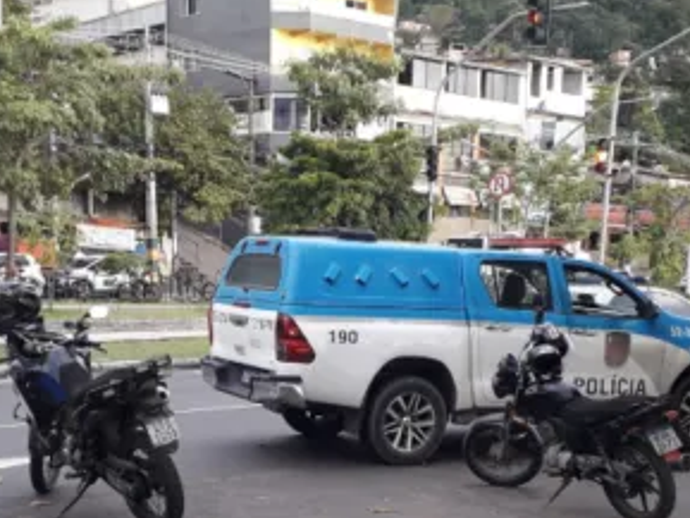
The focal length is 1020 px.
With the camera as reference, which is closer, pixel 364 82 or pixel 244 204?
pixel 364 82

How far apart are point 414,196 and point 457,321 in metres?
24.4

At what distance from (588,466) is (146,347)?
38.6 feet

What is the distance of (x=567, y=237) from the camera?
118 feet

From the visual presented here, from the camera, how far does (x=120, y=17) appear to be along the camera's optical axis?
178ft

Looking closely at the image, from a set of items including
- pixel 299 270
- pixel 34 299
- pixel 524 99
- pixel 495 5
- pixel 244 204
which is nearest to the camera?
pixel 34 299

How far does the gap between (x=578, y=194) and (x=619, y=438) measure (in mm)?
27474

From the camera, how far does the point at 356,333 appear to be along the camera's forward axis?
8568 mm

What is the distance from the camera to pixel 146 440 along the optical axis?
6.16 metres

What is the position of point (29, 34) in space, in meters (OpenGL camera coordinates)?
(-7.86, 5.61, -25.18)

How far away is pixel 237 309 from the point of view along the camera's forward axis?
353 inches

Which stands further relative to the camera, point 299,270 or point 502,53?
point 502,53

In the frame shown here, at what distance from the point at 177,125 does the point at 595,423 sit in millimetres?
35697

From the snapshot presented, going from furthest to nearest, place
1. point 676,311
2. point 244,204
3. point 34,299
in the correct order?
point 244,204
point 676,311
point 34,299

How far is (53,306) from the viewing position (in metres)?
25.6

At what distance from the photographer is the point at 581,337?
380 inches

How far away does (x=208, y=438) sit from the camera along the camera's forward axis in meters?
9.95

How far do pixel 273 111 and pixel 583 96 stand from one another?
71.7 feet

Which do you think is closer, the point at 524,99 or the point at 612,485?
the point at 612,485

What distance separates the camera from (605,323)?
9779mm

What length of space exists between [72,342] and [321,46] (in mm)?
43051

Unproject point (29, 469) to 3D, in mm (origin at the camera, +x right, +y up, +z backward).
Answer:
(-2388, -1594, -7548)

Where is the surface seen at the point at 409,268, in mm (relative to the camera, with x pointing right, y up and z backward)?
(549, -84, -8927)
